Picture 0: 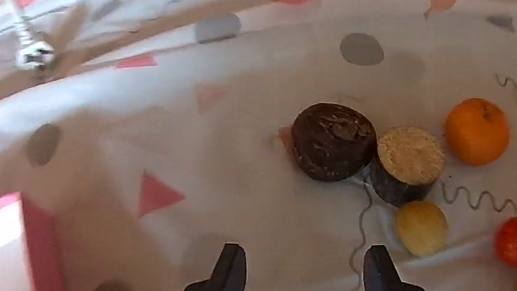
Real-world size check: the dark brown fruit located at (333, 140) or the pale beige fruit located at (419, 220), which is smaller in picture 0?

the pale beige fruit

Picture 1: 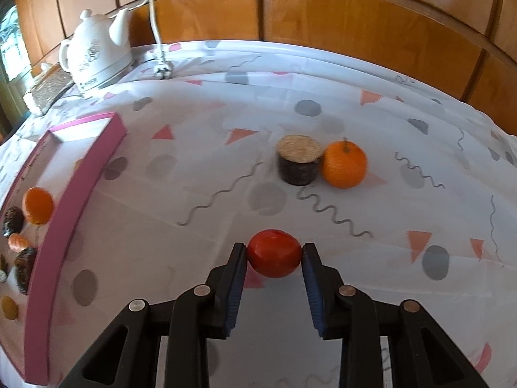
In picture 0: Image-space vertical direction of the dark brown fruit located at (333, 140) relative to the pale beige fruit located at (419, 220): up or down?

up

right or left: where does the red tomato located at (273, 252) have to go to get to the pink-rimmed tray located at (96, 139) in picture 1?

left

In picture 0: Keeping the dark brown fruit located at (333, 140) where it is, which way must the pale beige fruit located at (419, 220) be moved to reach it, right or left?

left

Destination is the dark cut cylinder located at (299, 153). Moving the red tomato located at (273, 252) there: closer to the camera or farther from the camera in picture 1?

farther

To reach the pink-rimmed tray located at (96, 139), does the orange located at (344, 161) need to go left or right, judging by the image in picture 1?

left

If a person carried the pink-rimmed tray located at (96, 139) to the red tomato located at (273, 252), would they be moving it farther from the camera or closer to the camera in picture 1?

closer

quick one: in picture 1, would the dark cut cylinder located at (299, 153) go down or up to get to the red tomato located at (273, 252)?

down

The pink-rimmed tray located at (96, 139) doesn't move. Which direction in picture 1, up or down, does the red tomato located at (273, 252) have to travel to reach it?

up

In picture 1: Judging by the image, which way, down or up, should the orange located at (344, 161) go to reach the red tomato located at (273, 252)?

down

